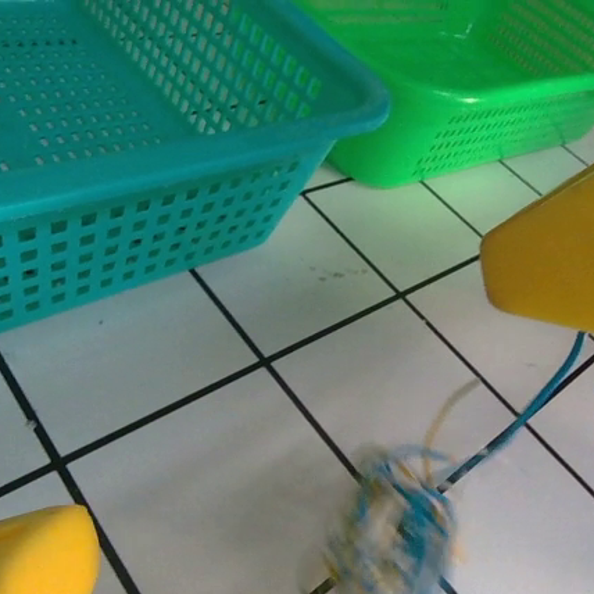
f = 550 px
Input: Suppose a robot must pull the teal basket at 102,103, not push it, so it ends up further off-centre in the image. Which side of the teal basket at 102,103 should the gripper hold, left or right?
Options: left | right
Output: left
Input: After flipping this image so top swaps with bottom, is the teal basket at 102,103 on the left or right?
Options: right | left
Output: left
